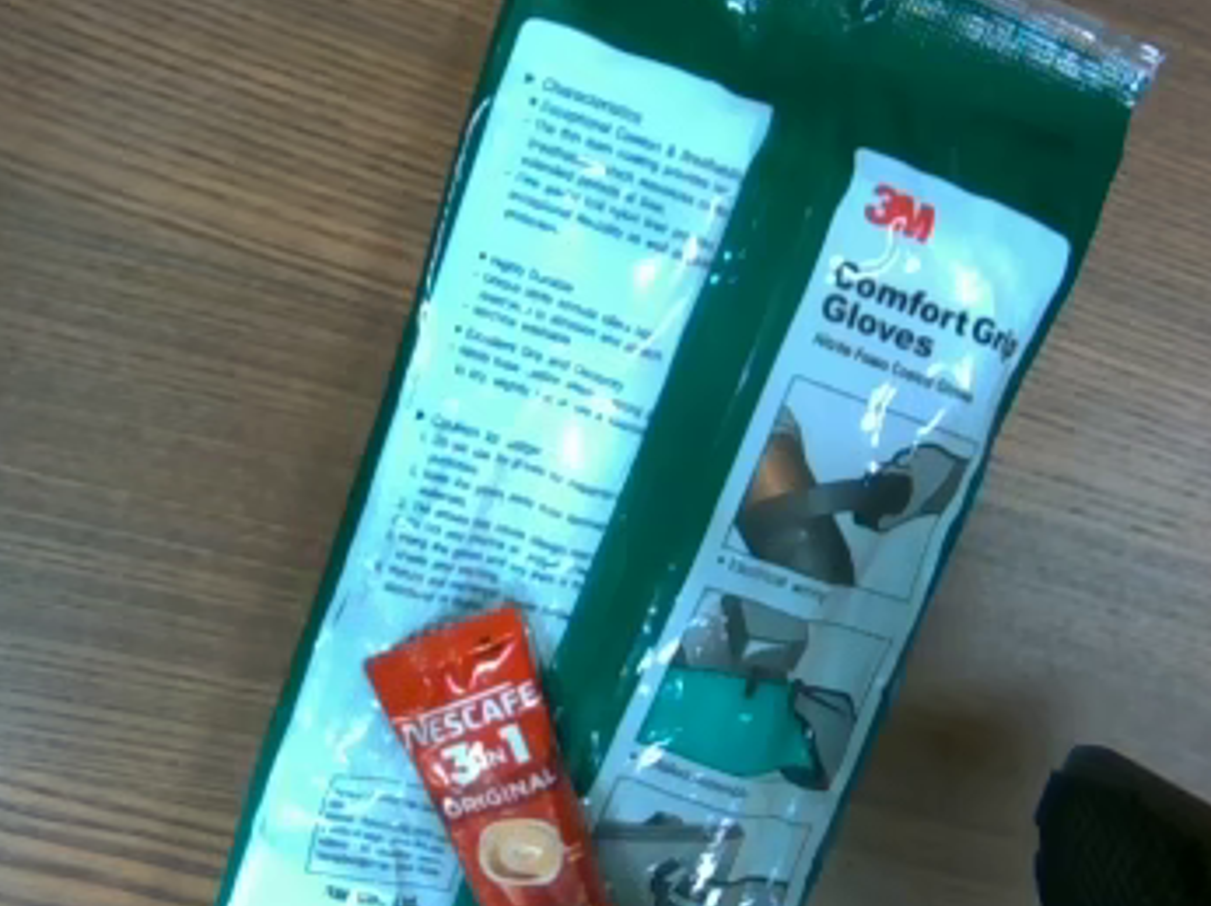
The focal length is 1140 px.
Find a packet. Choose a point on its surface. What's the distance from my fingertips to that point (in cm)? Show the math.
Where the fingertips would meet: pixel (447, 819), depth: about 9.5 cm
Packet: pixel (453, 676), depth: about 23.4 cm
Forward = object depth - fingertip depth = 23.4 - 9.5 = 13.9 cm
Right of the fingertips: about 0.0 cm
Down from the fingertips: about 2.0 cm
Straight-line distance = sqrt(forward^2 + right^2 + down^2) = sqrt(13.9^2 + 0.0^2 + 2.0^2) = 14.0 cm
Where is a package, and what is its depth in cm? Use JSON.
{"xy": [796, 131], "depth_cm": 22.4}
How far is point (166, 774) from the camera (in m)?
0.247
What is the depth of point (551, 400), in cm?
23.0
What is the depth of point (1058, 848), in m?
0.083
